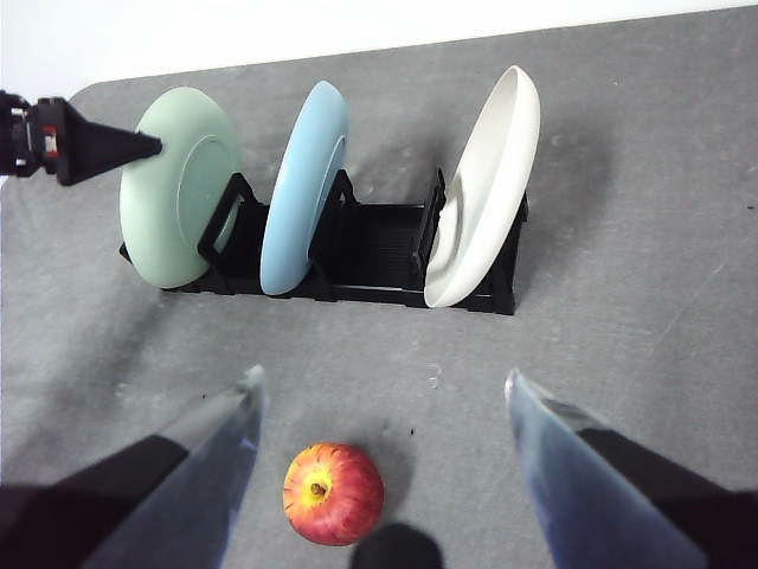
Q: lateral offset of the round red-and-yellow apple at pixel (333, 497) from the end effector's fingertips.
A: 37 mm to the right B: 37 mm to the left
B
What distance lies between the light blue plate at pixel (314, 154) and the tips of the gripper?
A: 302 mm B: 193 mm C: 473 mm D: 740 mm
A
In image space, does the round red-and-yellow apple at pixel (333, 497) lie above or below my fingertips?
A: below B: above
A
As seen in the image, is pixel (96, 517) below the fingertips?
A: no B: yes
B
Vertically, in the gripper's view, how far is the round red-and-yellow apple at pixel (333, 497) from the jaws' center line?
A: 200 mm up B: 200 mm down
B
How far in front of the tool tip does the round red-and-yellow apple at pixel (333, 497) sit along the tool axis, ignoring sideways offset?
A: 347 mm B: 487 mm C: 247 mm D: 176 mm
D
